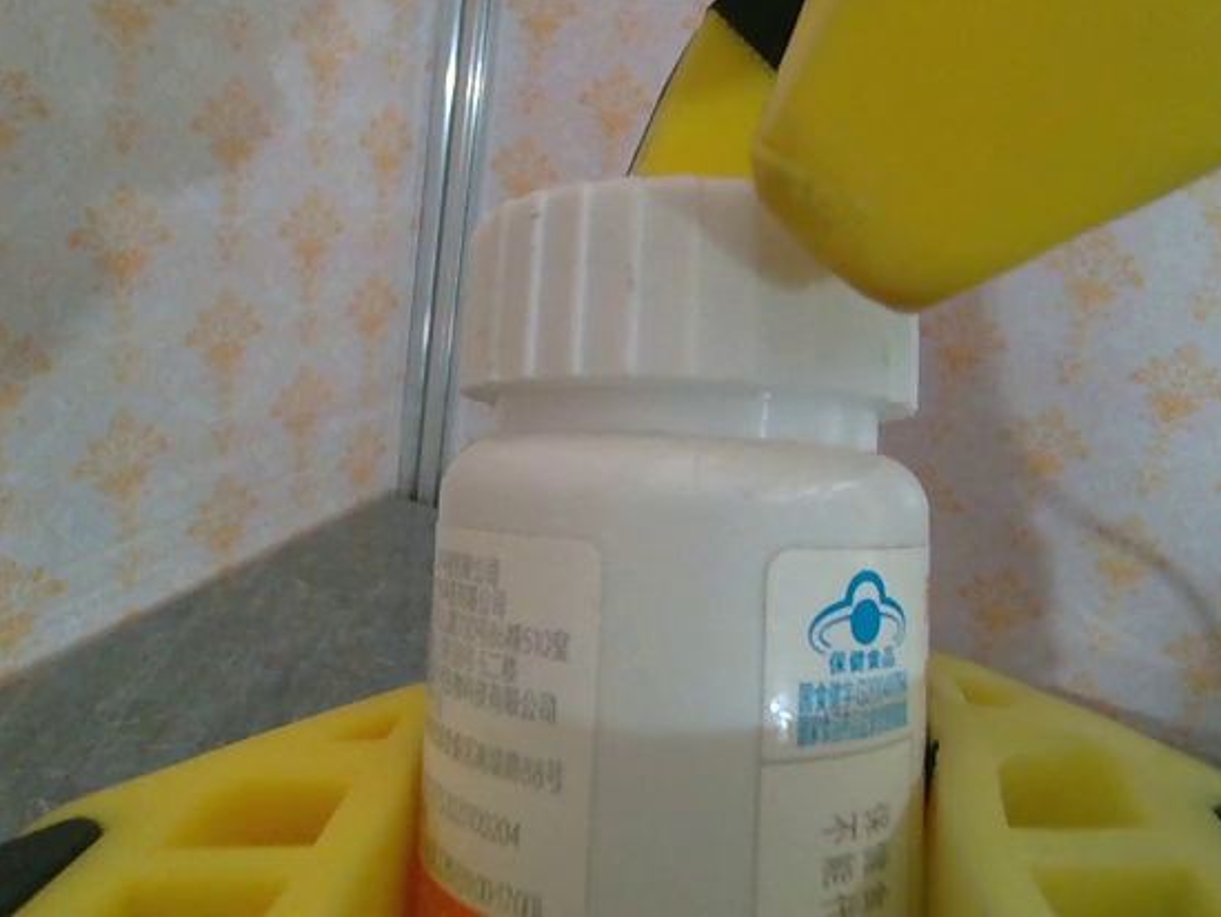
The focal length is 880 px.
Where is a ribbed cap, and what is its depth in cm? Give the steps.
Pixel: (636, 278)
Edges: (688, 379), (696, 177)
Apparent size = √((696 - 688)² + (379 - 177)²) = 202 px
Actual size ≈ 1.6 cm
Distance = focal length · actual size / apparent size = 880 · 1.6 / 202 = 7.0 cm
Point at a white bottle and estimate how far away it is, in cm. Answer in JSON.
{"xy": [680, 640], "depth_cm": 6.4}
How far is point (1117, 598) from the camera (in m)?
0.616
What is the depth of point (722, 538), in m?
0.064
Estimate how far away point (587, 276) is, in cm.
6.9
